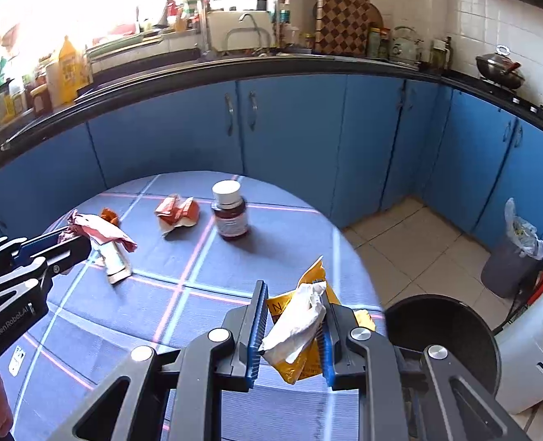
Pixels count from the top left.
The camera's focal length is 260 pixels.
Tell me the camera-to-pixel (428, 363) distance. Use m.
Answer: about 0.055 m
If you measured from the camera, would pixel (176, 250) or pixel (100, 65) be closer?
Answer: pixel (176, 250)
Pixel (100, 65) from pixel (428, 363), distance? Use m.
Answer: about 1.172 m
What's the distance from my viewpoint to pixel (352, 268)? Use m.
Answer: about 0.279 m
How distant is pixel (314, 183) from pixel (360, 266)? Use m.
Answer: about 0.651 m
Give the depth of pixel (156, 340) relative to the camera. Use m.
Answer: about 0.215 m
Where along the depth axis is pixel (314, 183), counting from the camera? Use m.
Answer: about 0.902 m
